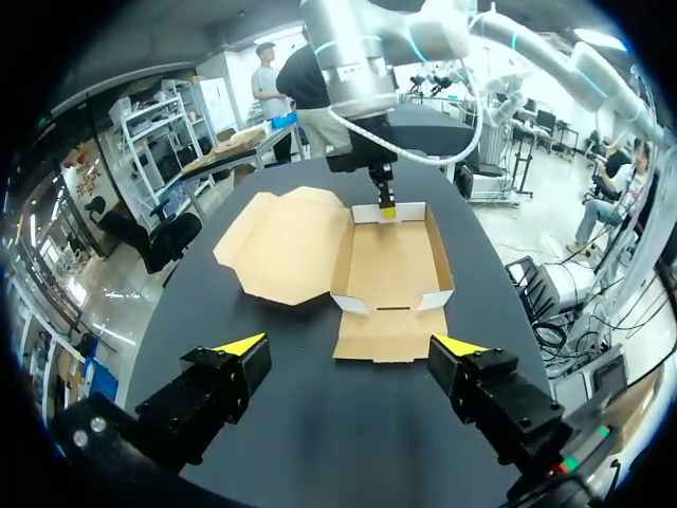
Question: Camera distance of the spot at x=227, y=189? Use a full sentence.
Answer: The distance between the lens and the spot at x=227, y=189 is 105.6 inches.

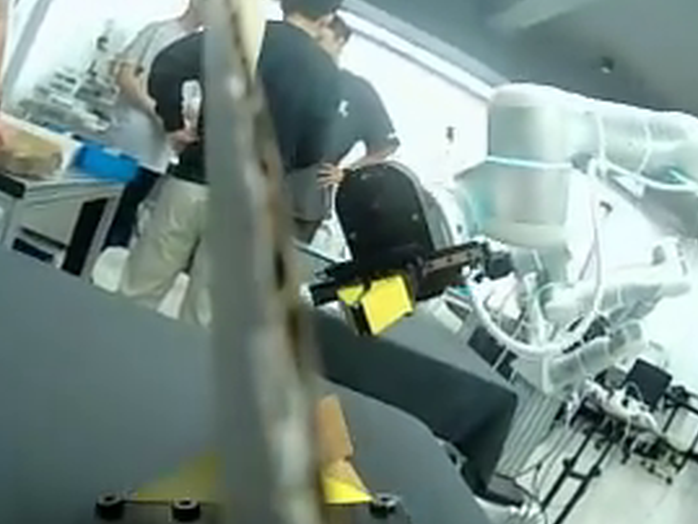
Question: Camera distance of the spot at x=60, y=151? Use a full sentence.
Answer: The distance between the lens and the spot at x=60, y=151 is 54.8 inches.

